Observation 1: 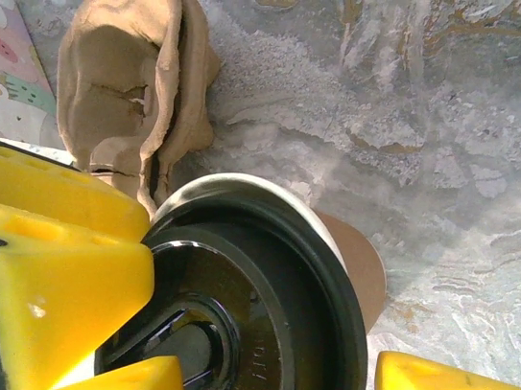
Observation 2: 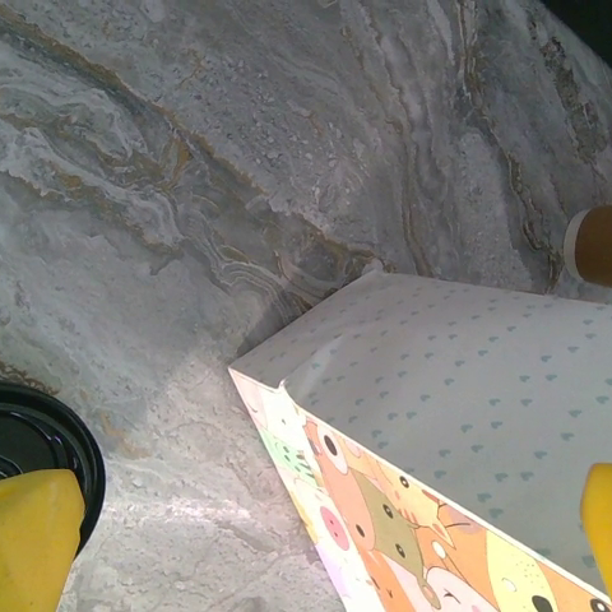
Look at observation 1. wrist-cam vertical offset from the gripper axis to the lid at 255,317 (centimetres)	up 1.3
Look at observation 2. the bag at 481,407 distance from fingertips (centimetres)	8.5
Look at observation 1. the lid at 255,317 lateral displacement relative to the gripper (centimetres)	left 0.6
